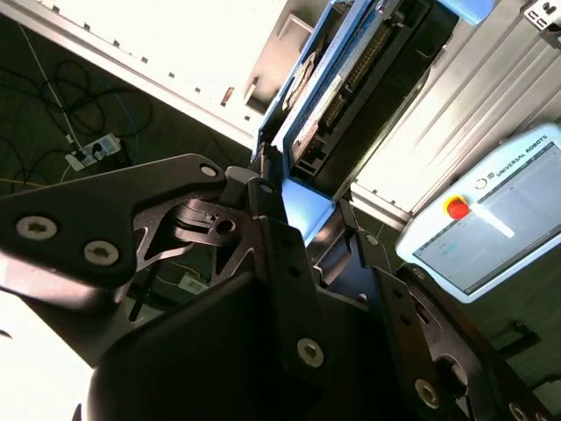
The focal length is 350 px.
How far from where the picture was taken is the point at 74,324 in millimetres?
63

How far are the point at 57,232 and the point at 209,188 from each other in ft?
0.147

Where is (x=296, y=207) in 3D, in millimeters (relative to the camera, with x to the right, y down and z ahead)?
(7, 0, 134)

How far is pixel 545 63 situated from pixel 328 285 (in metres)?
0.545

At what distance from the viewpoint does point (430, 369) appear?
78 mm

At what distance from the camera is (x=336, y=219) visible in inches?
5.28

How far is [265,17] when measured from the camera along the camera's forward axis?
0.446 m

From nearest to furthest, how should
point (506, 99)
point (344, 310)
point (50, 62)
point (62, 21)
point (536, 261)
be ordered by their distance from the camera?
point (344, 310) < point (62, 21) < point (506, 99) < point (50, 62) < point (536, 261)

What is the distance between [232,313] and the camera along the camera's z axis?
7.3 cm

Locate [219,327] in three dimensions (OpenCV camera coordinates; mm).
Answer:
(-12, 24, 68)

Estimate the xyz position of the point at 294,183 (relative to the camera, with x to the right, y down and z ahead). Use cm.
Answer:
(0.6, -0.9, 13.0)

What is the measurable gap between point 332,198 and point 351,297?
43 mm

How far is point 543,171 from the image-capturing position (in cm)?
52.3

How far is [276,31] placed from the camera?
1.475ft

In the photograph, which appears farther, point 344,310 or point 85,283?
point 344,310

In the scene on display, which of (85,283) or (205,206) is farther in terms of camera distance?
(205,206)

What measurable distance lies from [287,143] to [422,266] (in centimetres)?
53.6

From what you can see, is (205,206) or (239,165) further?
(239,165)

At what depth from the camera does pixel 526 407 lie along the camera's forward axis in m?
0.085

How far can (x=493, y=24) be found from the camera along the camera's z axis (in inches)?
17.67

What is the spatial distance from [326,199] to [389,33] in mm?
61

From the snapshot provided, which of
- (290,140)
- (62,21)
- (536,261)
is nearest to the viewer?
(290,140)

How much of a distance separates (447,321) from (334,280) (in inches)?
1.46
